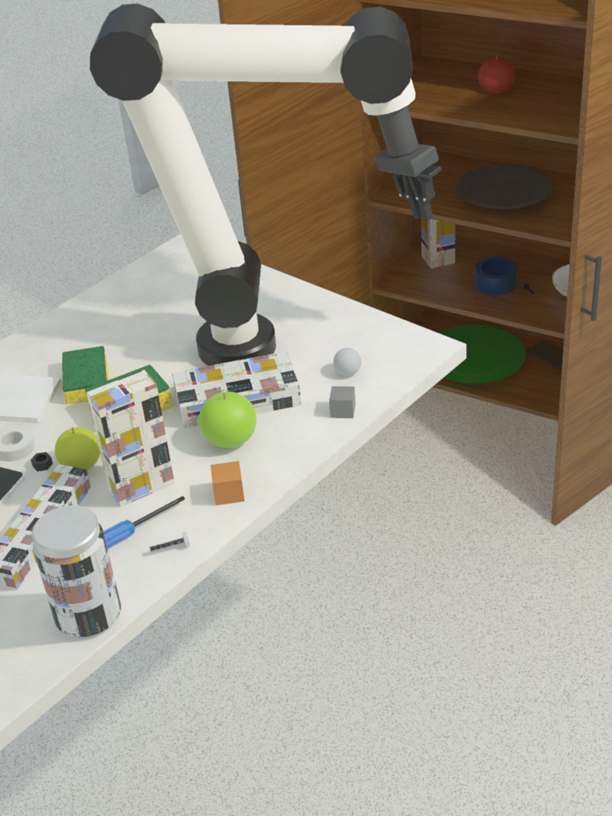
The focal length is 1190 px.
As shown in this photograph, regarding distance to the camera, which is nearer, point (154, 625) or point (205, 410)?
point (205, 410)

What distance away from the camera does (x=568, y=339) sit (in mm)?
2344

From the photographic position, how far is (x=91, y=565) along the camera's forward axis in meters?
1.378

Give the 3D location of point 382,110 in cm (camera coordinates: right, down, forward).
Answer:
(10.4, -40.4, 162.2)

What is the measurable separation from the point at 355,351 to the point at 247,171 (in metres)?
0.848

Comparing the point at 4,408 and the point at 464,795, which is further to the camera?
the point at 464,795

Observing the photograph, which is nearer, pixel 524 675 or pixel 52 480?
pixel 52 480

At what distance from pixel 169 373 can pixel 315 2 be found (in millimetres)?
1017

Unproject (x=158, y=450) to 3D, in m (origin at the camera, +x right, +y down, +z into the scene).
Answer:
(-0.199, 0.057, 1.609)

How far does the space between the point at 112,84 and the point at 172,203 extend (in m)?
0.201

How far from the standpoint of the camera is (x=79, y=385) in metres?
1.806

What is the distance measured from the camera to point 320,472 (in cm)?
167.3

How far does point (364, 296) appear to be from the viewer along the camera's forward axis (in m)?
2.996

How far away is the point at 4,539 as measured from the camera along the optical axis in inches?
60.59

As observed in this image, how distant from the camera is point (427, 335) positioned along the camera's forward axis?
1.894 m

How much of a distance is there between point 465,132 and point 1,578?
187.3 centimetres

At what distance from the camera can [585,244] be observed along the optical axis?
7.310 ft
